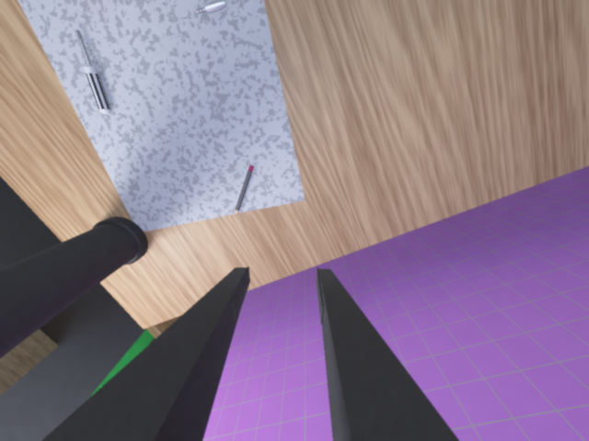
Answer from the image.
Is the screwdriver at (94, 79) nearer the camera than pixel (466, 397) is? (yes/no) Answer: No.
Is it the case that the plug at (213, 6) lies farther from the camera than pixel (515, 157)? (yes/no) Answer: No.
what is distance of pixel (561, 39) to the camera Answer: 262 mm.
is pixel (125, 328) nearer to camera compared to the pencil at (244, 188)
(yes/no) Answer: No.
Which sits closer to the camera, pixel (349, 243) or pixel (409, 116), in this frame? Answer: Pixel (409, 116).
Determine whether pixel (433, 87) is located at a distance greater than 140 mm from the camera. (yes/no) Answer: Yes.
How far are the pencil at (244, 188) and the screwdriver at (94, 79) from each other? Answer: 245 mm.
